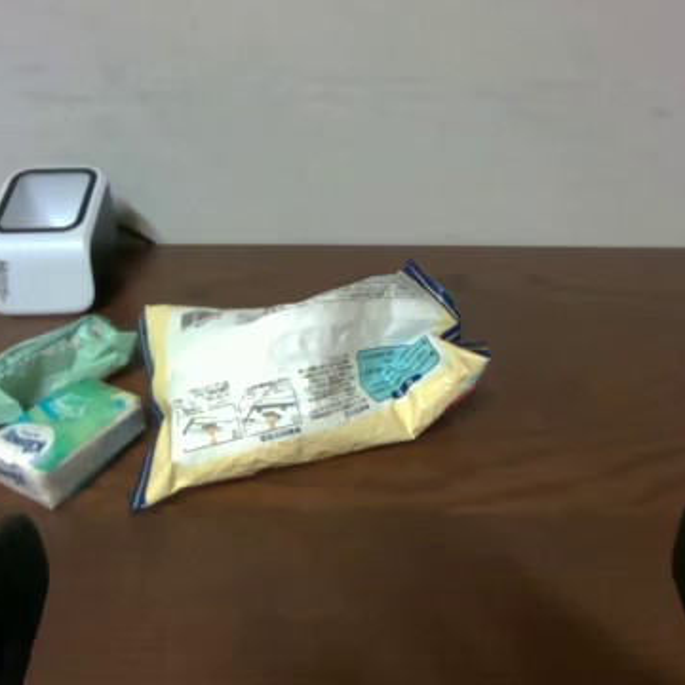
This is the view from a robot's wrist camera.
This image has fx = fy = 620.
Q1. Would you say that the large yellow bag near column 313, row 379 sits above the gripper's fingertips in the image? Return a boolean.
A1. true

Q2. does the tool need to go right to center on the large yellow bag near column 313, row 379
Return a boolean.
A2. false

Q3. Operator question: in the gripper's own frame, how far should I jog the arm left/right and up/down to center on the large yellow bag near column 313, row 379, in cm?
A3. left 2.0 centimeters, down 8.6 centimeters

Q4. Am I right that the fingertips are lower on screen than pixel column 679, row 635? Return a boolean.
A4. false

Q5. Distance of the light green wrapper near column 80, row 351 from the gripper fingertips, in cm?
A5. 34.6 centimeters

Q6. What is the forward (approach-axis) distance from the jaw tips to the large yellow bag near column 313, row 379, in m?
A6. 0.221 meters

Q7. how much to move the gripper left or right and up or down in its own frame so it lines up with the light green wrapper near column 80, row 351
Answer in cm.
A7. left 17.3 centimeters, down 9.9 centimeters

